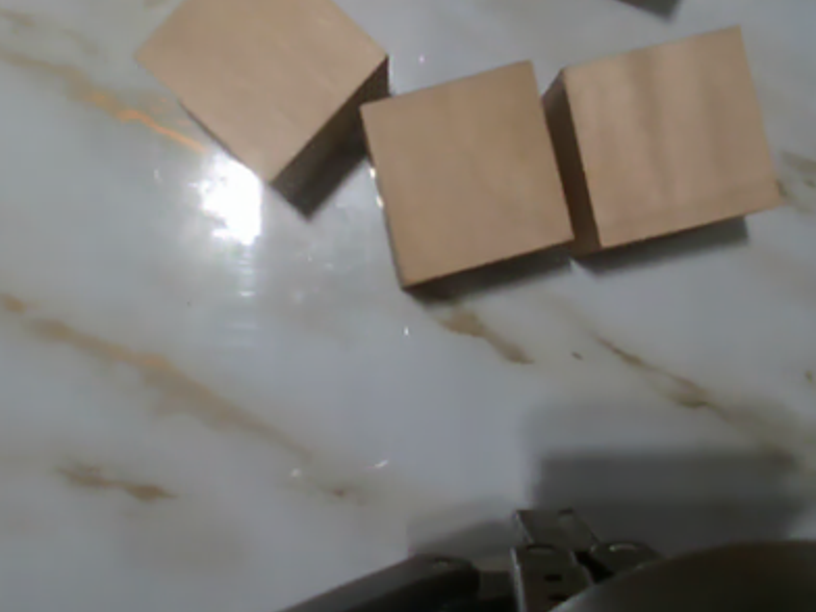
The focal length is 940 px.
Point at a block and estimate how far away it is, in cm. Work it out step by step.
Pixel: (454, 134)
Edge pixels: (443, 84), (488, 264)
Span in the image = √((488 - 443)² + (264 - 84)²) = 186 px
Physical span ≈ 6.0 cm
Distance = focal length · physical span / span in the image = 940 · 6.0 / 186 = 30.3 cm
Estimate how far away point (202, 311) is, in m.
0.36
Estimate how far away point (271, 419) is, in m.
0.36
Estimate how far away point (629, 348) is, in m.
0.36
